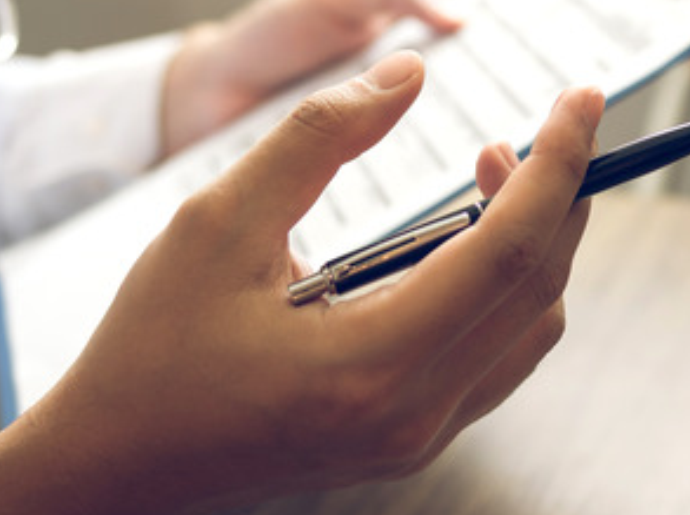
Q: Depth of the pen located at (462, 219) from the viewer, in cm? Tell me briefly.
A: The pen located at (462, 219) sits 50.5 cm from the camera.
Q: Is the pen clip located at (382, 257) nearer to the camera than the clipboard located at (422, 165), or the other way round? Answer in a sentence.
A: Measured from the camera, the closer of the clipboard located at (422, 165) and the pen clip located at (382, 257) is the pen clip.
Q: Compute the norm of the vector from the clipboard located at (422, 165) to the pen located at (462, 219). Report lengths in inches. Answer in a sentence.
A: A straight line from the clipboard located at (422, 165) to the pen located at (462, 219) would be 4.5 in long.
